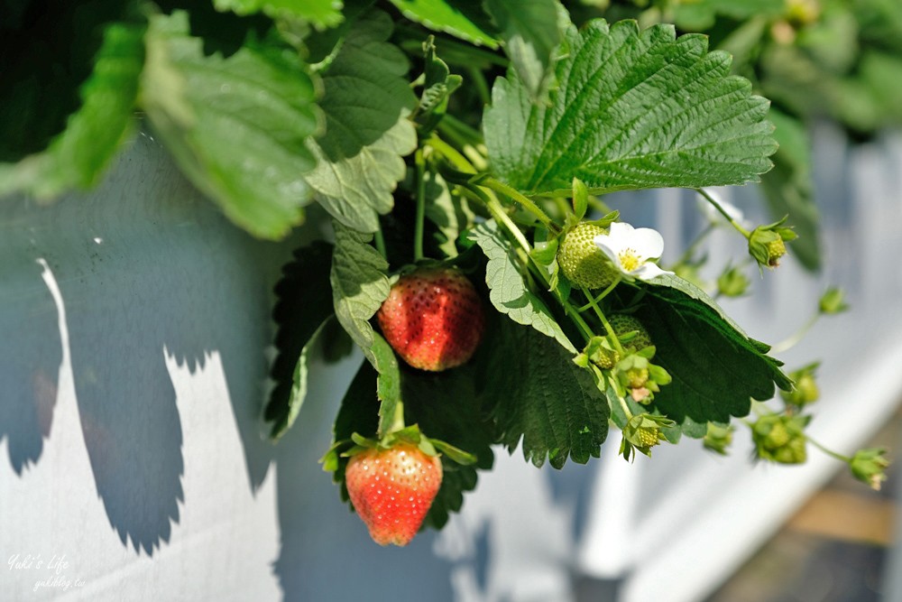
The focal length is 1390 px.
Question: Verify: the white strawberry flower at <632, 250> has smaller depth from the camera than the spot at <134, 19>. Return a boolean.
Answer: false

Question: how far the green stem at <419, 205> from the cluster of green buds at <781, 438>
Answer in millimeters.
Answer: around 147 mm

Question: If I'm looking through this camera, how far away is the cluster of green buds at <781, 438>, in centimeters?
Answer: around 44 cm

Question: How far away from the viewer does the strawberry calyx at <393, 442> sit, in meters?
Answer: around 0.37 m

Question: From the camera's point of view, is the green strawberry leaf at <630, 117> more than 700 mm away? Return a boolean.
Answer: false

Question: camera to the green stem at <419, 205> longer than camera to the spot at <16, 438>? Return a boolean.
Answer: true

